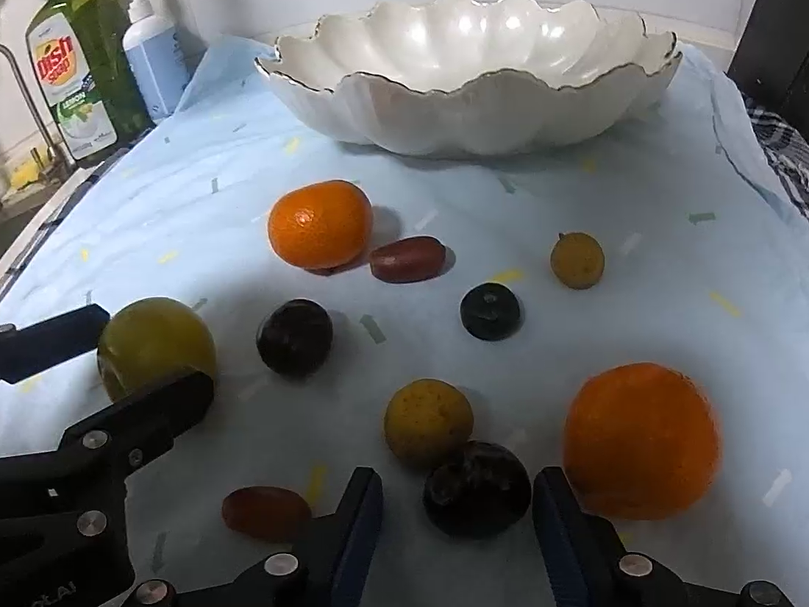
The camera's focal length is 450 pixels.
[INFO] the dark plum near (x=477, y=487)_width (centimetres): 2.8
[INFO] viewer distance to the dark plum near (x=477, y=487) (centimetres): 10.9
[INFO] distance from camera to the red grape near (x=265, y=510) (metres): 0.119
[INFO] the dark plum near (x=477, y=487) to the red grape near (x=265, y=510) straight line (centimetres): 6.3
